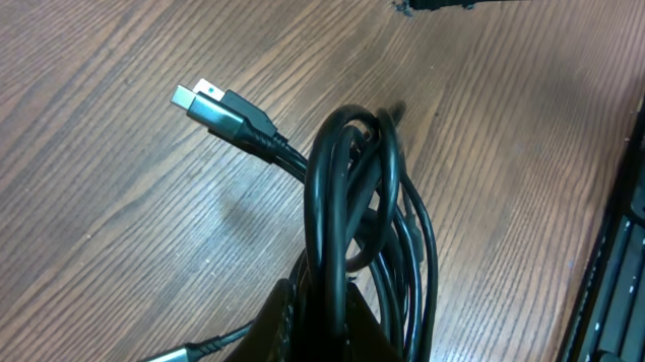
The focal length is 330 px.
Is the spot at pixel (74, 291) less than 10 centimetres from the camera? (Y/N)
N
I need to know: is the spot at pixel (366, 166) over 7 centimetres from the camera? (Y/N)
Y
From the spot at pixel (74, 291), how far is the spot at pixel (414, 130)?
approx 30.6 centimetres
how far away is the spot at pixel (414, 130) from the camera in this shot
I'd say 31.8 centimetres.
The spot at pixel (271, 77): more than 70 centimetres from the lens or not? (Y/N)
N
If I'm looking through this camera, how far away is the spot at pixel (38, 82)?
Depth: 27.0 centimetres.
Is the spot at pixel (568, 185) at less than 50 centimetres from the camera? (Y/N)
Y
